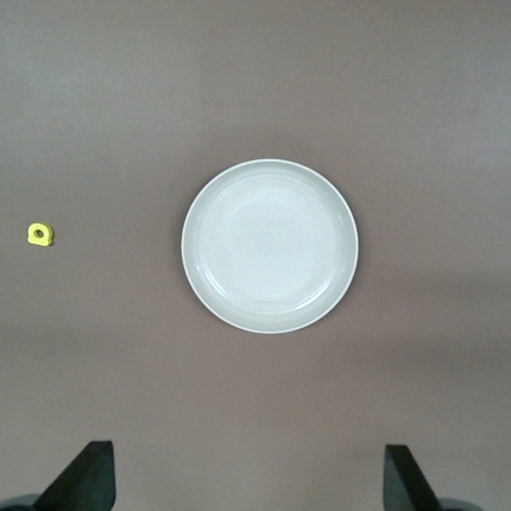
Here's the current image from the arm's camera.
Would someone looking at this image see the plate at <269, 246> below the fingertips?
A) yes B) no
B
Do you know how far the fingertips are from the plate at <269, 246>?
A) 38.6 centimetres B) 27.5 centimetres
A
